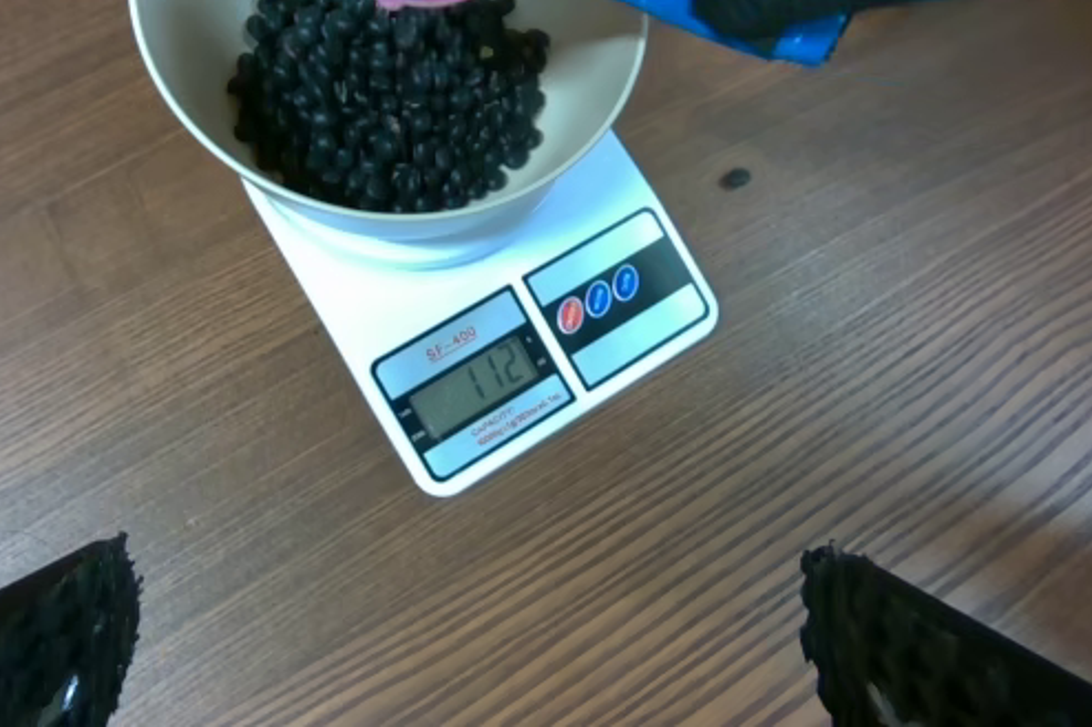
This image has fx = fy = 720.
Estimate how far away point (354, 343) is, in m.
0.286
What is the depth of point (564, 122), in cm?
27.8
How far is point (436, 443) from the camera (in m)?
0.287
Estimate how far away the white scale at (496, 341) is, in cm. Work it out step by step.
Real size ≈ 15.0 cm
Opposite edges: (338, 346), (638, 173)
Apparent size = √((638 − 338)² + (346 − 173)²) = 346 px
Depth = focal length × real size / apparent size = 720 × 15.0 / 346 = 31.2 cm
